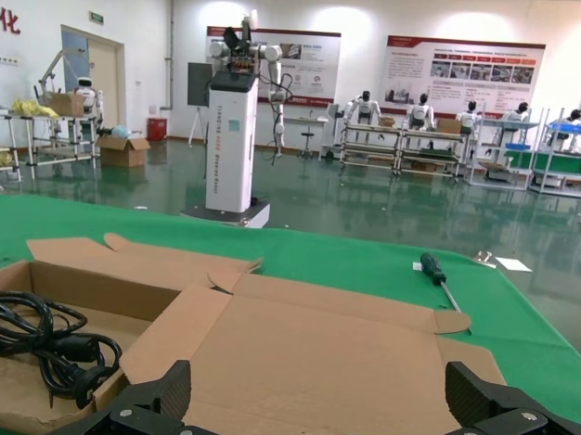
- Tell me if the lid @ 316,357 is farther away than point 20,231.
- No
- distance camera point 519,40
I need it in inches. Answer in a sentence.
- Point 519,40 lies at roughly 234.3 in from the camera.
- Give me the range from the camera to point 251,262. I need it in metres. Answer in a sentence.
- Along the camera's viewing axis, point 251,262 is 0.642 m out.
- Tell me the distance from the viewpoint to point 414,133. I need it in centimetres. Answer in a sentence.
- The camera sees point 414,133 at a depth of 614.6 cm.
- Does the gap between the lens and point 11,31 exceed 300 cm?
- Yes
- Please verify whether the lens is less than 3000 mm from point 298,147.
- No
